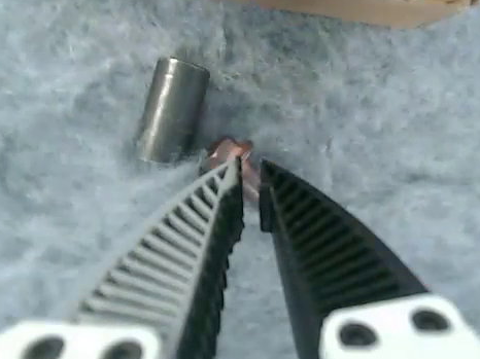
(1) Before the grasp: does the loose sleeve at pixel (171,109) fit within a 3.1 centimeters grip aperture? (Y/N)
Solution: Y
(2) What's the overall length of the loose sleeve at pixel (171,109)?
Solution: Physically, the loose sleeve at pixel (171,109) is about 3.2 centimeters in length.
